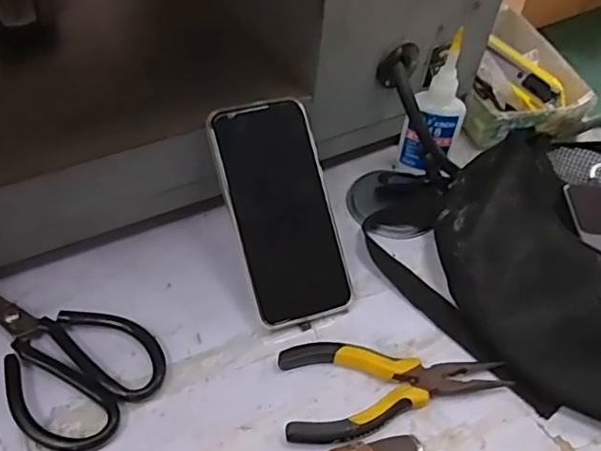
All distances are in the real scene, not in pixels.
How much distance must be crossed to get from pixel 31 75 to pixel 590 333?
1.468ft

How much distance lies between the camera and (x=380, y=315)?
1.439ft

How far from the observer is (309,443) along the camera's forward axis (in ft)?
1.180

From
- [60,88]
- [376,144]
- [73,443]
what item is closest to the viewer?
[73,443]

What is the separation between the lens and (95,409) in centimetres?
36.8

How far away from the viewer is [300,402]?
0.383 meters

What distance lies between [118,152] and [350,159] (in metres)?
0.224

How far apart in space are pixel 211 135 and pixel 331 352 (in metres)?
0.179

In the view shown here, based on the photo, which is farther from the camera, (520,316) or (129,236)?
(129,236)

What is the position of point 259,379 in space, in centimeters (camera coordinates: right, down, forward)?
(-2.9, 10.8, 39.4)

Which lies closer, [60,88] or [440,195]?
[60,88]

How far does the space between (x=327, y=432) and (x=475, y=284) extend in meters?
0.155

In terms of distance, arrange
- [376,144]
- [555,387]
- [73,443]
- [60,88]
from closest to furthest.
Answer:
[73,443]
[555,387]
[60,88]
[376,144]

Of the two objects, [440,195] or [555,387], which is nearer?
[555,387]

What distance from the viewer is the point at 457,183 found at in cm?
49.9

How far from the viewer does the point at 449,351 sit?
16.41 inches

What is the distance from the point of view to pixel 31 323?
0.397m

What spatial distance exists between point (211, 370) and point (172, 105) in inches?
7.75

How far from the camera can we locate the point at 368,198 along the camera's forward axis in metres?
0.524

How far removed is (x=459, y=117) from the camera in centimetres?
50.4

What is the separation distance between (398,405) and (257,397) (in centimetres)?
9.5

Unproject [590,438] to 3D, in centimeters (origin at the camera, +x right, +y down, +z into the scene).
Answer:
(19.4, 14.3, 37.8)

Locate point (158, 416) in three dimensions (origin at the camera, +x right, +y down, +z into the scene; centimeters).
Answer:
(-9.4, 12.7, 36.7)
